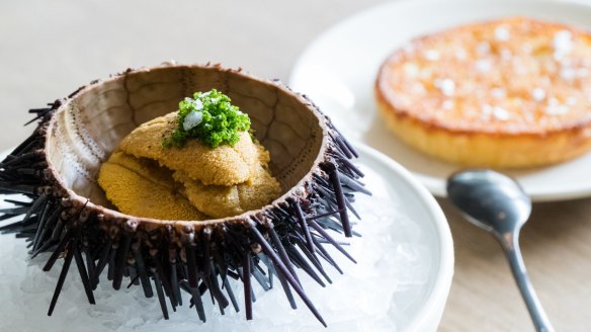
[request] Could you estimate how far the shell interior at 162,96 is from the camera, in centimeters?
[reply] 36.5 centimeters
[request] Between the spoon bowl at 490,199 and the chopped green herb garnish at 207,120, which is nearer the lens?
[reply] the chopped green herb garnish
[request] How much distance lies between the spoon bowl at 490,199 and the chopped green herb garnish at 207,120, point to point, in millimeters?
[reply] 130 millimeters
